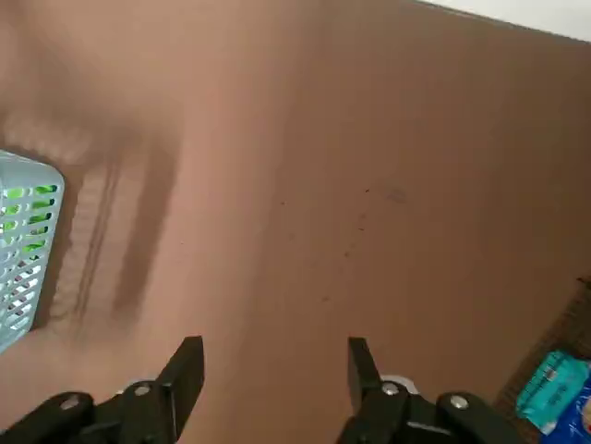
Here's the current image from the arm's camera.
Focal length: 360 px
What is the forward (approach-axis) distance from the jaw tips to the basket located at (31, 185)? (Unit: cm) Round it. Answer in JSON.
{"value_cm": 26}
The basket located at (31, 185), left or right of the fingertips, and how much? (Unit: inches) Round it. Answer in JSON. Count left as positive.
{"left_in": 12}
